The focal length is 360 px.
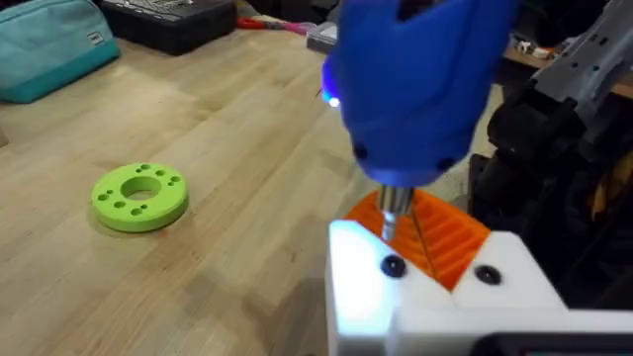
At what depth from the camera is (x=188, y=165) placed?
1.424 ft

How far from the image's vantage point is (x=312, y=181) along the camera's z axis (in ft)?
1.482

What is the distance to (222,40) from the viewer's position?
2.536 feet

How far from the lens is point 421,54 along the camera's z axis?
82mm

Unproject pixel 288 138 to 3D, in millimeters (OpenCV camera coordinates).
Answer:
(-36, -61, 517)

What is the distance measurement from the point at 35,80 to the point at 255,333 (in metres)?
0.452

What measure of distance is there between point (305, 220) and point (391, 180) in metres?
0.300

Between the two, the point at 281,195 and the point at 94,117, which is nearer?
the point at 281,195

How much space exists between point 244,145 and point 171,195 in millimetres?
147

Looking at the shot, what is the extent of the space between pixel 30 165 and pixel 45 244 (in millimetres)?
124

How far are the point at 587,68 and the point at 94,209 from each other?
1.651ft

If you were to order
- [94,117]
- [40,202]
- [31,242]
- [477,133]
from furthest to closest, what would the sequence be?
1. [477,133]
2. [94,117]
3. [40,202]
4. [31,242]

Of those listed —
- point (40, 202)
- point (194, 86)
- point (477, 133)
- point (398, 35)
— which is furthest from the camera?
point (477, 133)

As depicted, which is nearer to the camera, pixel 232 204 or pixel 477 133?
pixel 232 204

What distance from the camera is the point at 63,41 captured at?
1.696 ft

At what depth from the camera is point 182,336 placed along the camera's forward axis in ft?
0.905

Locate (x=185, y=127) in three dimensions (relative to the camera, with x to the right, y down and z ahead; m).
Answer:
(-0.176, -0.075, 0.495)

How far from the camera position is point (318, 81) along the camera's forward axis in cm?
69.0

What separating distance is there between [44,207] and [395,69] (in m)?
0.388

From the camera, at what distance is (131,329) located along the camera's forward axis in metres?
0.273

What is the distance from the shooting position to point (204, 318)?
0.951 feet

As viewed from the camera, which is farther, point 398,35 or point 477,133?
point 477,133

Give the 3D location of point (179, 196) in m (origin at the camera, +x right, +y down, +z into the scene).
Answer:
(-0.135, 0.015, 0.363)
